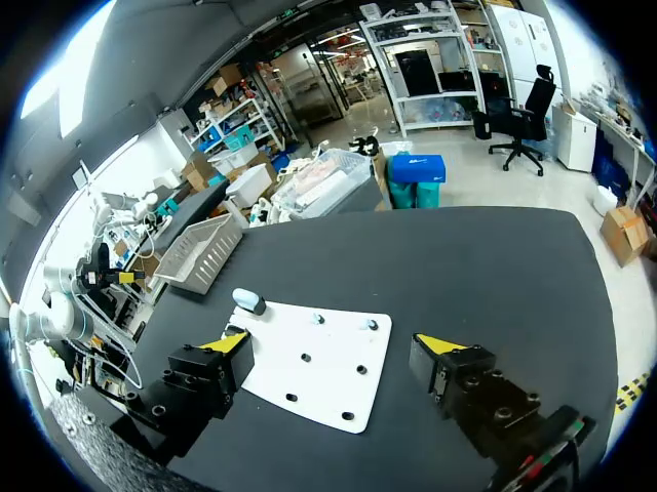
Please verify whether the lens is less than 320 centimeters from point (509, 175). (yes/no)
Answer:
Yes.
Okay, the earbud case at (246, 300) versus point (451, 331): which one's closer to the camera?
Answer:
Point (451, 331).
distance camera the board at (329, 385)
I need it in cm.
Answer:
23.6 centimeters.
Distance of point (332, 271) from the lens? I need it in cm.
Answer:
37.6 centimeters.
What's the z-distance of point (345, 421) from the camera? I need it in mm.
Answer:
197 millimeters.
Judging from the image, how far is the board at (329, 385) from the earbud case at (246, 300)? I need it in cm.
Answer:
18.9 centimeters.
